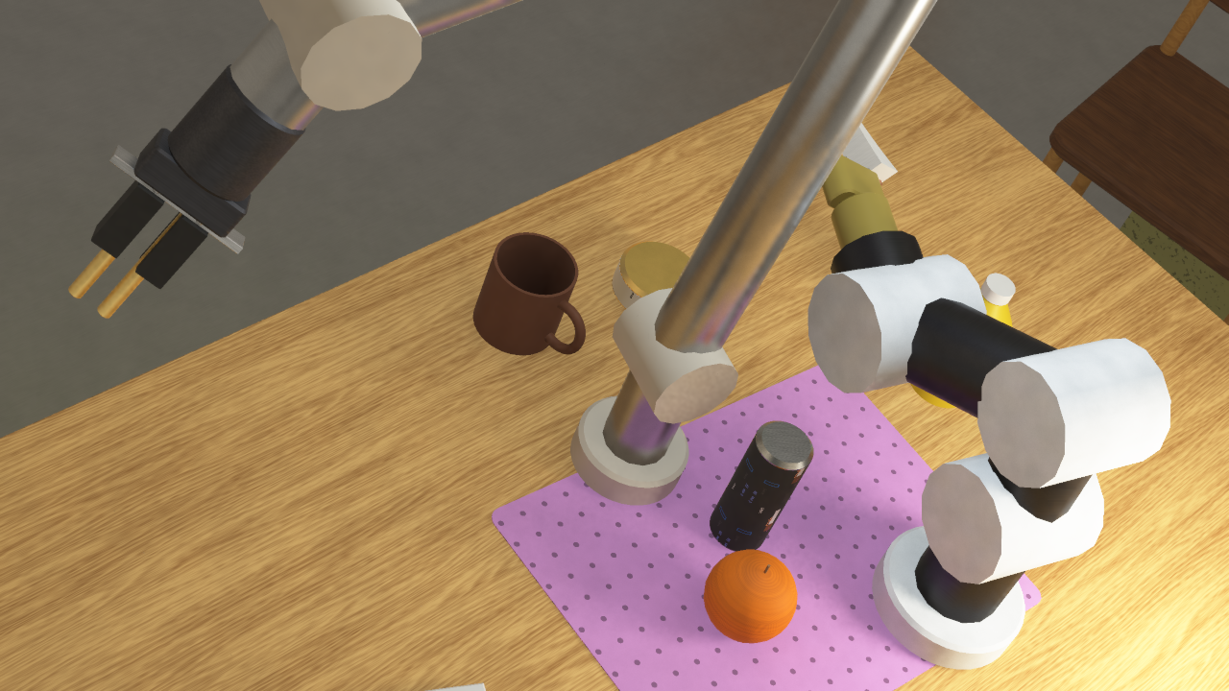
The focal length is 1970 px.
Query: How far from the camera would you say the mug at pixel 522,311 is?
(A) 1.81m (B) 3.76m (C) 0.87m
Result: A
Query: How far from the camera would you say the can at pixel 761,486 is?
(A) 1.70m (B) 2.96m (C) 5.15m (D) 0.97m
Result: A
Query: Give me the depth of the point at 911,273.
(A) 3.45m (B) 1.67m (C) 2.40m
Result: B
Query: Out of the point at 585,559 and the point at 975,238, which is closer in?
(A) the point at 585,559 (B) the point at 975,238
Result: A
